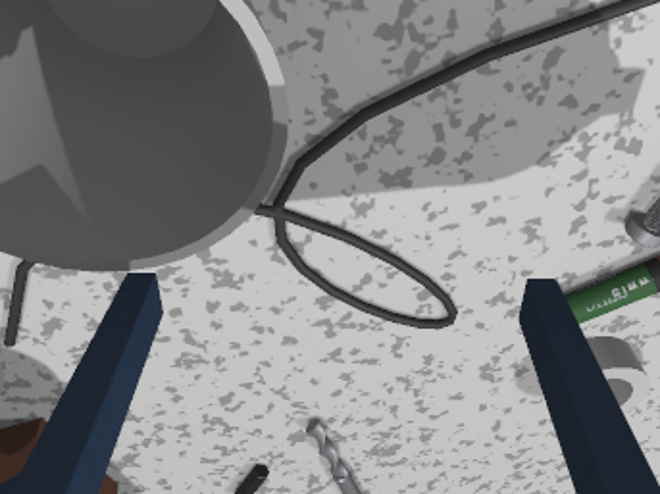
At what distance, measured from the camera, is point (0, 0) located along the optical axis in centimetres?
15.2

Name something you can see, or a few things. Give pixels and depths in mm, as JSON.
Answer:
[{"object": "cup", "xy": [66, 75], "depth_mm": 171}, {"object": "battery", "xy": [626, 287], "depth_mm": 273}]

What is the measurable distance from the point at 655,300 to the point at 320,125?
18.8 centimetres

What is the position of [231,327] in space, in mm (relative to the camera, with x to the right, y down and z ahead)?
(-43, 35, 279)

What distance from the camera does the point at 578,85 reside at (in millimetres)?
216

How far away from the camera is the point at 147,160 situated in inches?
6.34

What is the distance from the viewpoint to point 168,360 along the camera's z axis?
289 millimetres

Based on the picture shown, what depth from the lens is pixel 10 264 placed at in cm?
24.1

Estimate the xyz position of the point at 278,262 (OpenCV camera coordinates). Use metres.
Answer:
(-0.021, 0.006, 0.256)

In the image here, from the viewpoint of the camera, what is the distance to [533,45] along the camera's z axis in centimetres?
20.0

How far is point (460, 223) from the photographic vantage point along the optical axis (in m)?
0.253

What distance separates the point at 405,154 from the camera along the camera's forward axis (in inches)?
8.97
